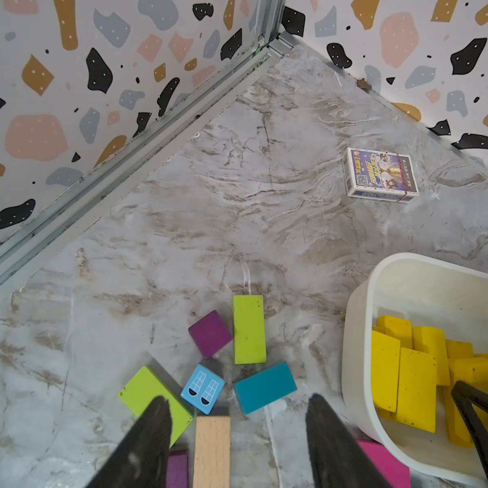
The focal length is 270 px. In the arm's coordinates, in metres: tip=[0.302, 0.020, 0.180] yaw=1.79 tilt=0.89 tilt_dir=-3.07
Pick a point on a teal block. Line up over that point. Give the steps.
Teal block: at (259, 390)
Where the gripper would land: (208, 391)
Offset right in the image: about 0.042 m
Offset up in the image: about 0.001 m
Image right, in the arm's axes = (cos(yaw), sin(yaw)) = (cos(1.79), sin(1.79)) = (-0.217, 0.976)
Image up, in the arm's axes = (-sin(yaw), cos(yaw)) = (-0.976, -0.217)
Move = offset right * image right + offset up * image up = 0.042 * (-0.217, 0.976) + 0.001 * (-0.976, -0.217) = (-0.010, 0.041) m
Target = tip + move = (0.302, 0.020) + (-0.010, 0.041) = (0.292, 0.061) m
Distance to move = sqrt((-0.010)^2 + 0.041^2) = 0.042 m
Lined up already (within 0.02 m)? 0.042 >= 0.02, so no
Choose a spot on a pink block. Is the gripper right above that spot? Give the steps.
Pink block: at (395, 471)
Where the gripper would land: (208, 391)
Offset right in the image: about 0.162 m
Offset up in the image: about -0.060 m
Image right, in the arm's axes = (cos(yaw), sin(yaw)) = (cos(1.79), sin(1.79)) = (-0.217, 0.976)
Image up, in the arm's axes = (-sin(yaw), cos(yaw)) = (-0.976, -0.217)
Move = offset right * image right + offset up * image up = 0.162 * (-0.217, 0.976) + (-0.060) * (-0.976, -0.217) = (0.023, 0.171) m
Target = tip + move = (0.302, 0.020) + (0.023, 0.171) = (0.325, 0.191) m
Distance to move = sqrt(0.023^2 + 0.171^2) = 0.173 m
Lined up (within 0.02 m)? 0.173 >= 0.02, so no
